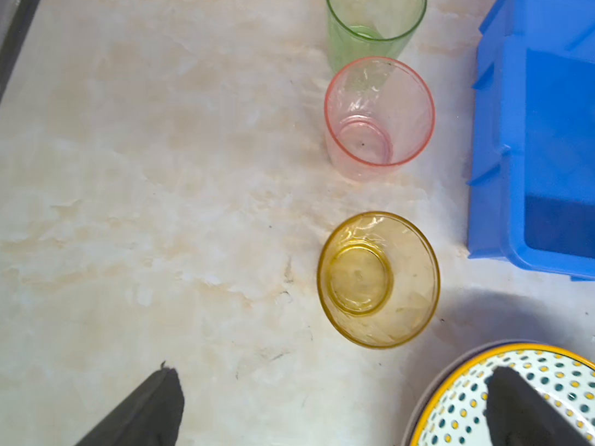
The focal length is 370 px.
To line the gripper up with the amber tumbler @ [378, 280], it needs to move five centimetres to the right.
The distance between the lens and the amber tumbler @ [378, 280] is thirty-three centimetres.
